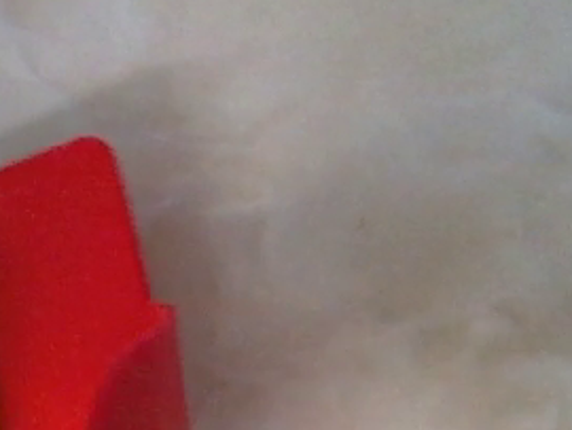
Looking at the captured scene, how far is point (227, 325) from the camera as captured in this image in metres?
0.151

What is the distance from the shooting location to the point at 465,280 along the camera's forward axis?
13.9 centimetres

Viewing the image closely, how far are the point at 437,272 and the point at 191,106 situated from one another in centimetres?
5.3

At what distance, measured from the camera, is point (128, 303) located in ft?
0.469

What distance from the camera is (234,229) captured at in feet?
0.497

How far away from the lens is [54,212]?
0.490 ft

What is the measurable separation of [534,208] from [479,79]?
2.2cm

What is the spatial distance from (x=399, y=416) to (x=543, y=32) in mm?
64

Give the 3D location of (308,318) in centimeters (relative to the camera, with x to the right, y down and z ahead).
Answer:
(0.4, 1.8, 14.7)

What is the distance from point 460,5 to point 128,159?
0.210 feet

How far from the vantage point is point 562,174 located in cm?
13.5

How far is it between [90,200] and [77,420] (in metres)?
0.040

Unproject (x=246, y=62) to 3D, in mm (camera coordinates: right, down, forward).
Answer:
(-7, -27, 152)

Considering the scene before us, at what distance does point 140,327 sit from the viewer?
0.466 ft

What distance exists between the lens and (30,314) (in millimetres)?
151

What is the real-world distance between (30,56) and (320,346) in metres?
0.082

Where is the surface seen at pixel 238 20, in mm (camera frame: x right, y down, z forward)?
(-9, -35, 153)

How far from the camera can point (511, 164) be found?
0.451 ft
